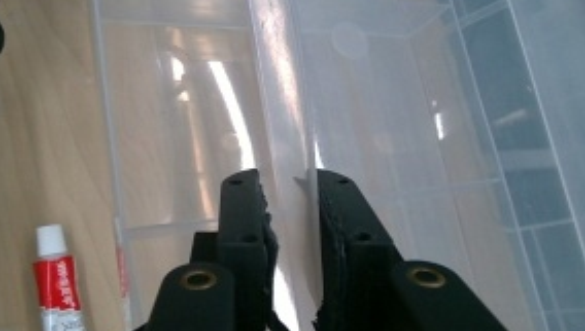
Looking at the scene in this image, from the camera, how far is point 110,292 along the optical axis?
0.820 ft

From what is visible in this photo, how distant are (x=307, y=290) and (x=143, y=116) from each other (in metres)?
0.23

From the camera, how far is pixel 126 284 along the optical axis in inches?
9.87

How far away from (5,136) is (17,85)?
0.110ft

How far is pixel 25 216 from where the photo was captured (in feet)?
0.78

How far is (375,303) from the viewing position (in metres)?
0.08

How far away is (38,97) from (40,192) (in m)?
0.06

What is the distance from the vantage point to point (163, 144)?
0.29m

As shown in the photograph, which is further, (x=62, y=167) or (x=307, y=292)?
(x=62, y=167)

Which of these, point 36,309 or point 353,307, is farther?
point 36,309

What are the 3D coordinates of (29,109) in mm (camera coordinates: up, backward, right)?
(34, -255, -158)

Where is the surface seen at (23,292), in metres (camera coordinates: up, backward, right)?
(-0.070, -0.229, -0.147)

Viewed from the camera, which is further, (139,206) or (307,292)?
(139,206)

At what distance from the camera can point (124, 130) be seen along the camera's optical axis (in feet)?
0.92

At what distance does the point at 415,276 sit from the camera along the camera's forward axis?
73 millimetres

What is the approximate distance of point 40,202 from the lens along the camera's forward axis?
24.5 cm

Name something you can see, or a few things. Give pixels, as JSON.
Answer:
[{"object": "ribbed lid", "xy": [532, 83]}]

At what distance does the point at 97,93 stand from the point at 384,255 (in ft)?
0.83
